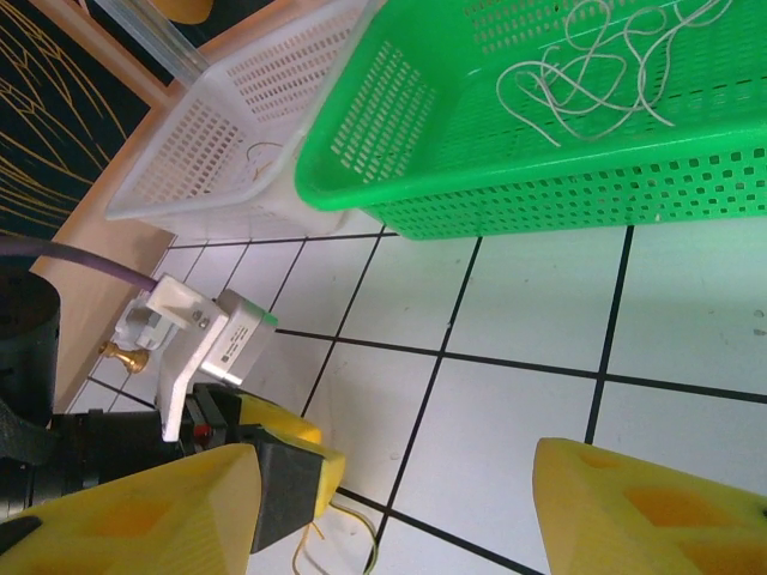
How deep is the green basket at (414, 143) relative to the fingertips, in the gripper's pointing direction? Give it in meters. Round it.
About 0.36 m along the axis.
